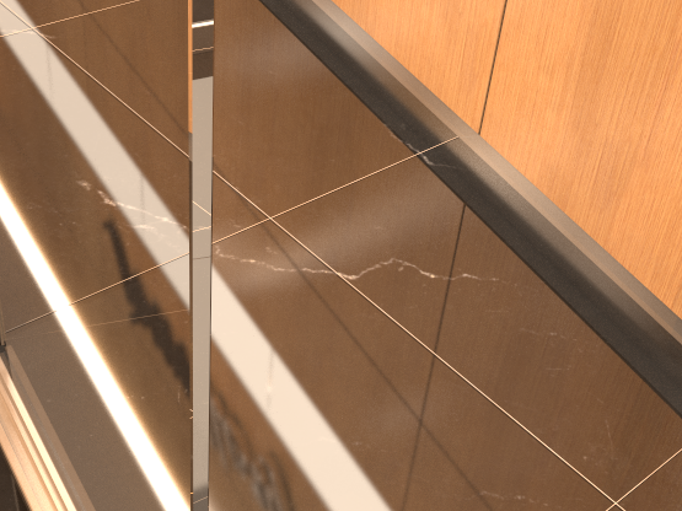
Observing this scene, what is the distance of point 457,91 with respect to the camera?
8.68 ft

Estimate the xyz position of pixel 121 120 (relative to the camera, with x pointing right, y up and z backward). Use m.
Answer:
(-0.19, 0.12, -0.95)

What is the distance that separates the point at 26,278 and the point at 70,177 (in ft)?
1.34

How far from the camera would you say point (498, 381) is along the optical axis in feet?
6.98

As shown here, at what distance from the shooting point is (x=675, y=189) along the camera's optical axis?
81.9 inches

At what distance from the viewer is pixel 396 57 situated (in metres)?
2.85

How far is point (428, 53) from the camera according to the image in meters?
2.72

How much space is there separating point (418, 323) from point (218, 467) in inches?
21.5

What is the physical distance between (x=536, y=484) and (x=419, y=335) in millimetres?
417

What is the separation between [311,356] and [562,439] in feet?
1.67

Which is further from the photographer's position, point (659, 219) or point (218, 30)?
point (218, 30)

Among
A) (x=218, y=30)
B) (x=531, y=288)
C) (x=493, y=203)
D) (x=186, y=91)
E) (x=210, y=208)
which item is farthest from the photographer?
(x=218, y=30)

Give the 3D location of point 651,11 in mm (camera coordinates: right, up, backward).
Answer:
(581, 456, -2017)

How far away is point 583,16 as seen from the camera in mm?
2186

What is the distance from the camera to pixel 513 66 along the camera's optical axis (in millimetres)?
2430

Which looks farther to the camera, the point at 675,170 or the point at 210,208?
the point at 675,170

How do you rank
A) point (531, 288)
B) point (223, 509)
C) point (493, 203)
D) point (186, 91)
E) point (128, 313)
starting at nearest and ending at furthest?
1. point (186, 91)
2. point (128, 313)
3. point (223, 509)
4. point (531, 288)
5. point (493, 203)

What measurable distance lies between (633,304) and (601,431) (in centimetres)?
40

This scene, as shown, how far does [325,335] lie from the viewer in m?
2.18

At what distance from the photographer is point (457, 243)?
2453 millimetres

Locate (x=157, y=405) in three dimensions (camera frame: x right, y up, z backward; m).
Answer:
(-0.18, -0.15, -1.11)

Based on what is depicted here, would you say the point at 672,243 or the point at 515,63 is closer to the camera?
the point at 672,243

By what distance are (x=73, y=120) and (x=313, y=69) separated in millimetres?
1936
